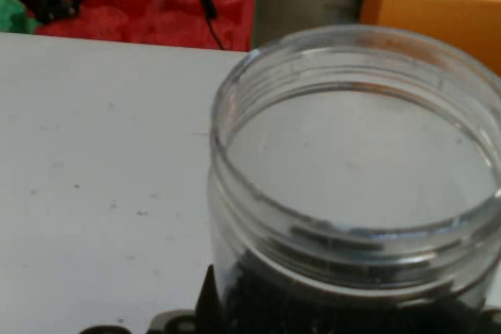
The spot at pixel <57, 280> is 0.0 cm above the tabletop.
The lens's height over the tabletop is 34.8 cm.
